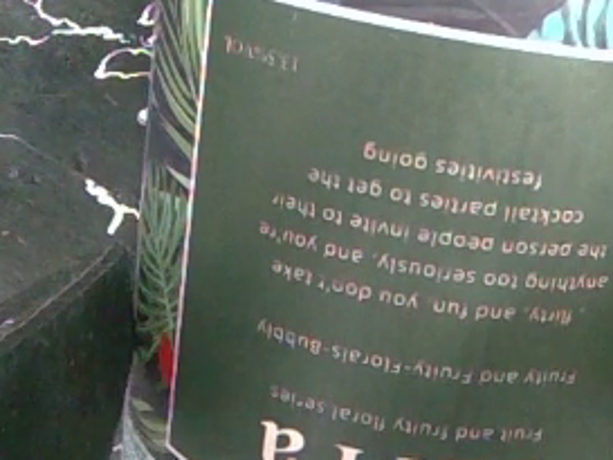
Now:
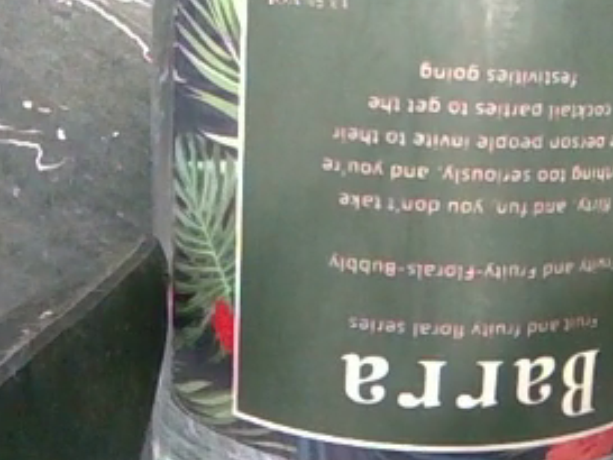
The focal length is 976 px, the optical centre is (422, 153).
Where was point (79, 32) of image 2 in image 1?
out of view
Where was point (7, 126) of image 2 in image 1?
out of view
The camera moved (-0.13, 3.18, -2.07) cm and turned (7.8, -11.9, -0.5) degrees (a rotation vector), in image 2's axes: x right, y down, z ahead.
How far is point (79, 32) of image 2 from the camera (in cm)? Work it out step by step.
Same point in image 1: out of view, so can't triangulate
Estimated depth ≈ 20.7 cm
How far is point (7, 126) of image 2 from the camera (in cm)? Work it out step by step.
Same point in image 1: out of view, so can't triangulate
Estimated depth ≈ 20.8 cm
